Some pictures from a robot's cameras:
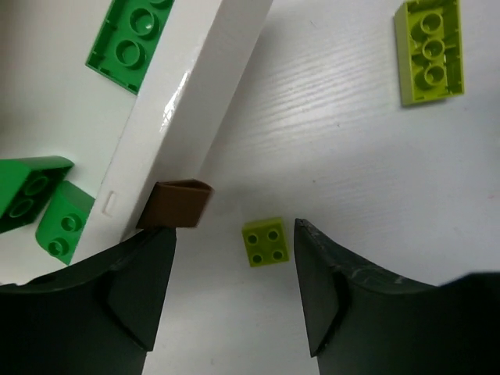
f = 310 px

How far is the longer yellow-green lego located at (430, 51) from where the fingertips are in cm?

17.5

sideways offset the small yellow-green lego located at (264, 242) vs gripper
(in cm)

right 2.1

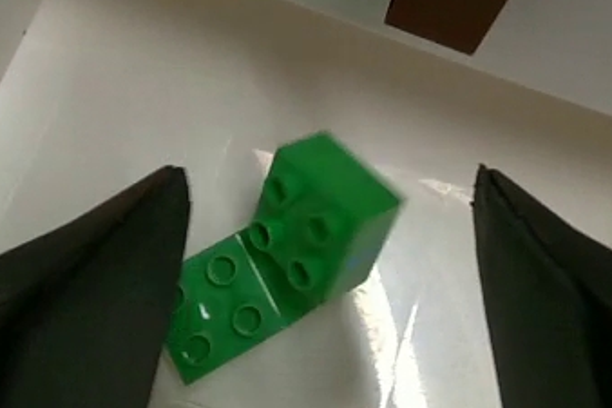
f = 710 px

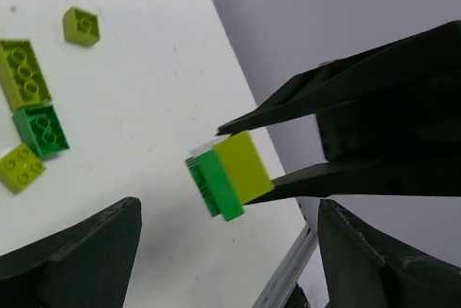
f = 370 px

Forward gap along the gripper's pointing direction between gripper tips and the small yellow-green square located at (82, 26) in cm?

30.2

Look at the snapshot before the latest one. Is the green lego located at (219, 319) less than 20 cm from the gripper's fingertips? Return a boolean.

true

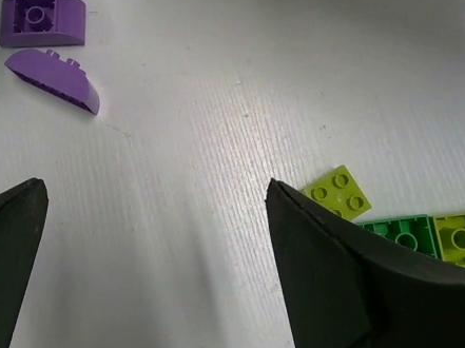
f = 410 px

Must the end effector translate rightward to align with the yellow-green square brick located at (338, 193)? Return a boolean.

true

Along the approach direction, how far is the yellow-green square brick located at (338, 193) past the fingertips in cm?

5.8

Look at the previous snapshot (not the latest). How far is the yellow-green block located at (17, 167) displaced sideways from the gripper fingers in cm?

left 19.5

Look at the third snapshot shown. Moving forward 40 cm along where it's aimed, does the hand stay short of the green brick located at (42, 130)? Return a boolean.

false

